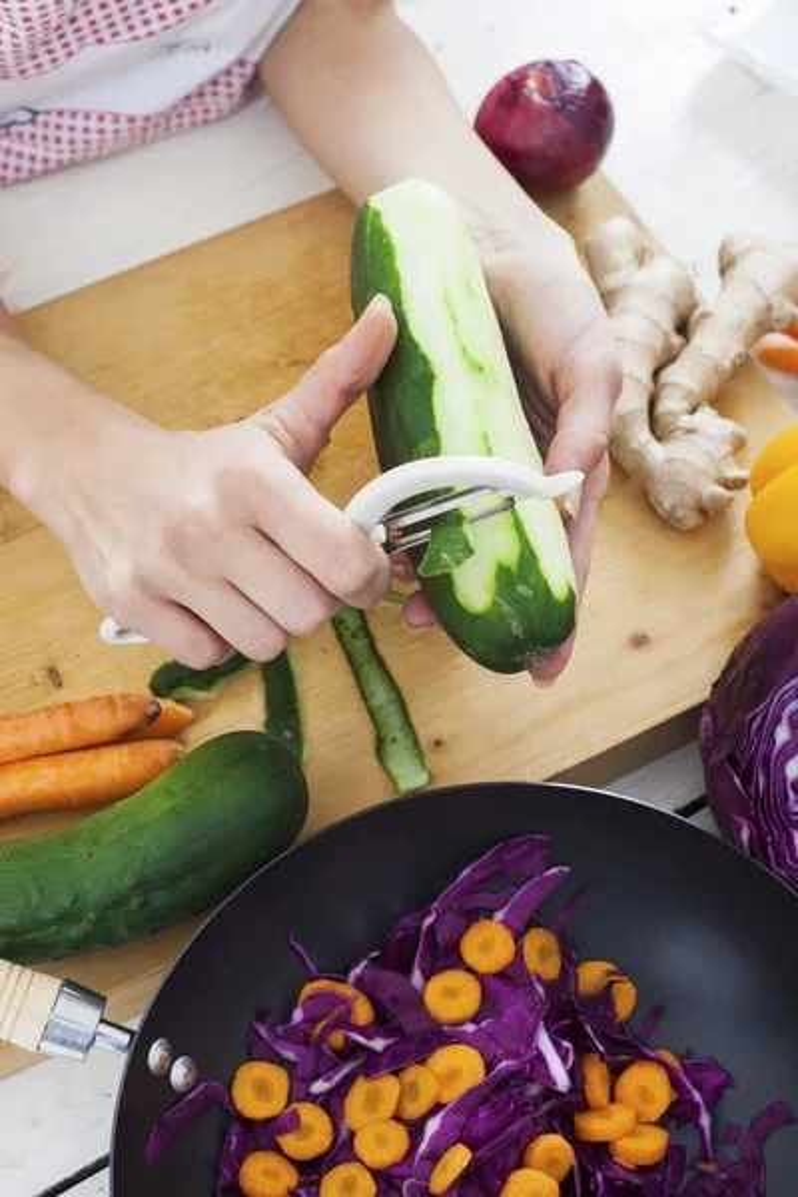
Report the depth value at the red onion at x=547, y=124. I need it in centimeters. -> 93.0 cm.
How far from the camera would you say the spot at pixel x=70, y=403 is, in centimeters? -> 78.3 cm.
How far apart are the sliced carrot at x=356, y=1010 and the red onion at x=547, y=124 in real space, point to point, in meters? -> 0.432 m.
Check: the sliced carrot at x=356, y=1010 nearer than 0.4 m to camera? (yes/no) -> No.
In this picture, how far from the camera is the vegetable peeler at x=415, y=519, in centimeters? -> 68.8 cm.
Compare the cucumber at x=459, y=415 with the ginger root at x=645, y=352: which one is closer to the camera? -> The cucumber.
